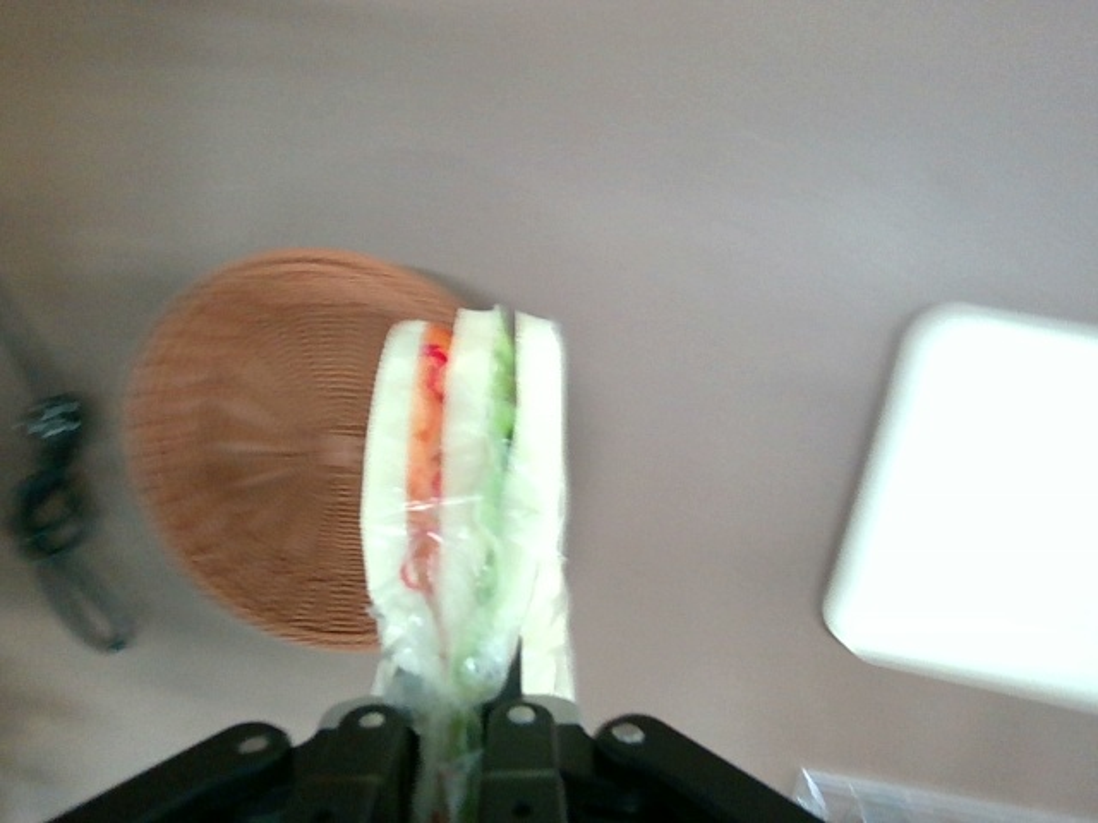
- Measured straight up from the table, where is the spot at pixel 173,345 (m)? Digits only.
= 0.041
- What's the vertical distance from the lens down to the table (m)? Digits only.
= 0.479
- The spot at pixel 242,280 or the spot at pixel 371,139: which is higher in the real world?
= spot at pixel 242,280
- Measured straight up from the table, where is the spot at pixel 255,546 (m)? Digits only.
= 0.019
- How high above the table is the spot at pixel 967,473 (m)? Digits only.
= 0.000
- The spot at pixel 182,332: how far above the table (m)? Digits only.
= 0.042
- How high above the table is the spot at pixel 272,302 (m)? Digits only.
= 0.023
